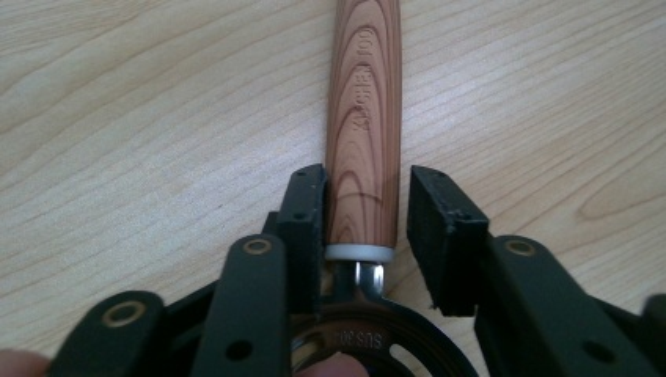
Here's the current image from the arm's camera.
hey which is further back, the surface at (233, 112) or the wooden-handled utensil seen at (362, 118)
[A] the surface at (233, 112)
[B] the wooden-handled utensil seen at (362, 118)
A
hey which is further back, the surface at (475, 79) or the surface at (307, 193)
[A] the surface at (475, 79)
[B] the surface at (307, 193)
A
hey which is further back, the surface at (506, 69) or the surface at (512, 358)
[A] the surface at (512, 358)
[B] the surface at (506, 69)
B
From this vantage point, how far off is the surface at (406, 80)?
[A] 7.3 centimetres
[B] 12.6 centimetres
B
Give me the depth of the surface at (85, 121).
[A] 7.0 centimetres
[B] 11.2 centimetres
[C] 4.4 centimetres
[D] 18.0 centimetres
B
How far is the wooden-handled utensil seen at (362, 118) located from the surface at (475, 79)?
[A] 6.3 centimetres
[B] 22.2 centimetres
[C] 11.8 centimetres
A
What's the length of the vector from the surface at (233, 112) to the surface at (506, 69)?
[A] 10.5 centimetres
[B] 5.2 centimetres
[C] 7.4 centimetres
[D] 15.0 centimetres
A
